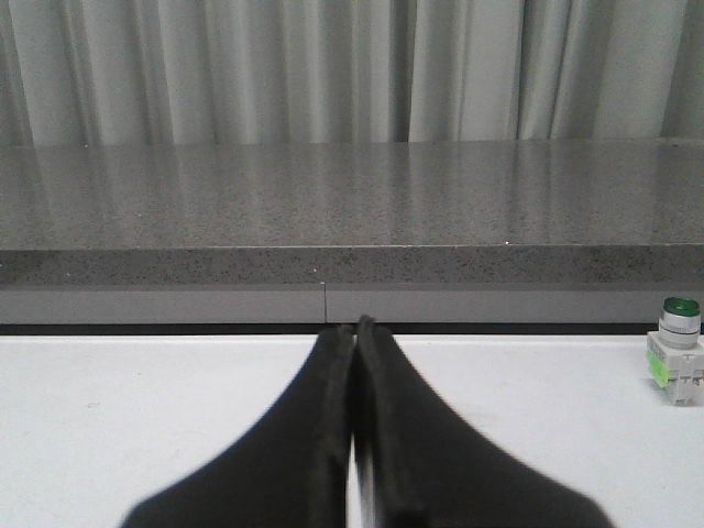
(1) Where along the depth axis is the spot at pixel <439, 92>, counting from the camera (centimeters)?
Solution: About 112.2cm from the camera.
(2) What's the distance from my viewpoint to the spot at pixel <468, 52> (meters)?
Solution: Somewhere near 1.079m.
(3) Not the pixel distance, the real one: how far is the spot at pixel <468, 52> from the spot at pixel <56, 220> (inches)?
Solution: Around 31.8in.
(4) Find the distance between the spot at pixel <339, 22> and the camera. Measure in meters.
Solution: Its depth is about 1.094m.
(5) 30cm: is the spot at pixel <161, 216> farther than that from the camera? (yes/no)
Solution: yes
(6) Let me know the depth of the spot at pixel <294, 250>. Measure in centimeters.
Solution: The camera is 52.0cm from the spot at pixel <294, 250>.
